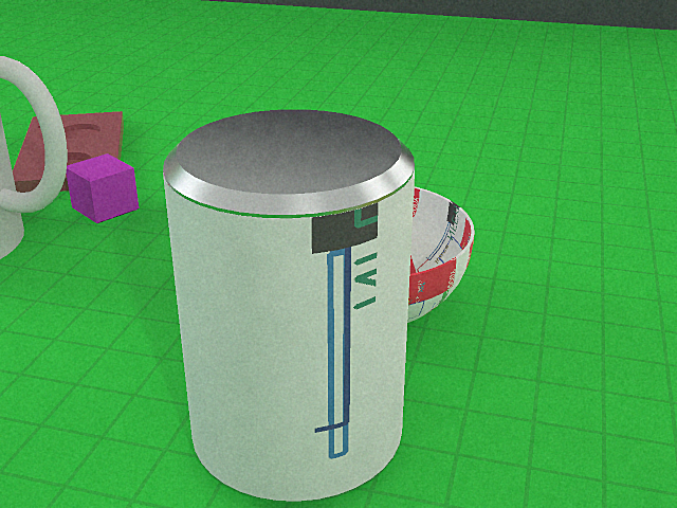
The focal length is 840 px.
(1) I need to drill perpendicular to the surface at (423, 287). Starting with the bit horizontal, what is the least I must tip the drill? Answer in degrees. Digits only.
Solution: 6
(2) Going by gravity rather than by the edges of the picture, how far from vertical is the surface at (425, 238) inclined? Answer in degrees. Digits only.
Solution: 29
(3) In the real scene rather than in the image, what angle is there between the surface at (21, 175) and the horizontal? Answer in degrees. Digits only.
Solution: 1
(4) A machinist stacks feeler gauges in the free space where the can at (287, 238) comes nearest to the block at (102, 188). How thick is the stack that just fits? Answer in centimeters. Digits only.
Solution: 16.2
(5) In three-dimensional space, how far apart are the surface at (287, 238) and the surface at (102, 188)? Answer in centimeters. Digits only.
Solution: 24.6
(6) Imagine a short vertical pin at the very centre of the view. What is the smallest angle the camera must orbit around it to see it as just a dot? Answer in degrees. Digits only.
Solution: 61
